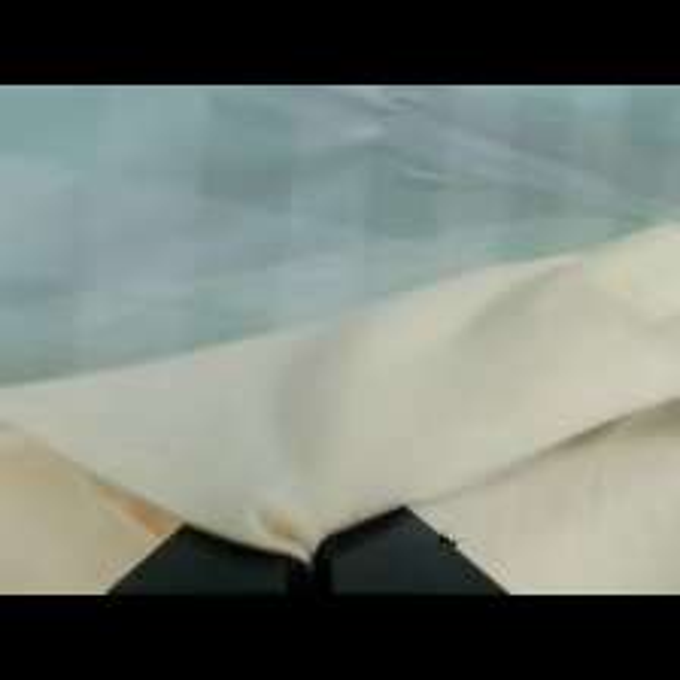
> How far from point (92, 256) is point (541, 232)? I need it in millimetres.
My estimate is 224 millimetres.
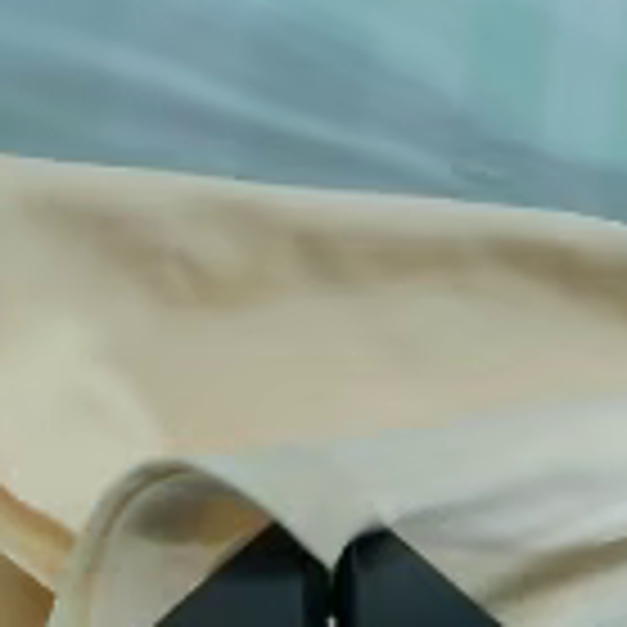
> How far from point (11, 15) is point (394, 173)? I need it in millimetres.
My estimate is 117 millimetres.
